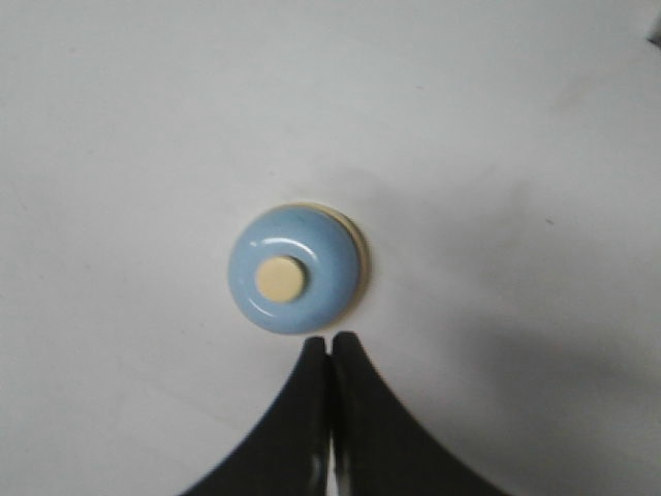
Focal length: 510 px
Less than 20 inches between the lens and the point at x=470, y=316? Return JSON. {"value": true}
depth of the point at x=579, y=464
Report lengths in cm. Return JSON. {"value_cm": 23.3}
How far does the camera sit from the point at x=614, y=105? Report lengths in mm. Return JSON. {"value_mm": 224}
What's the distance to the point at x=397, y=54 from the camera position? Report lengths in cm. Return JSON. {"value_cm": 23.7}
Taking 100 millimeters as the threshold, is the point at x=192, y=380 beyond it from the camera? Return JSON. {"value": true}
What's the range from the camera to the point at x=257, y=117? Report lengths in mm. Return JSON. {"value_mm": 248}
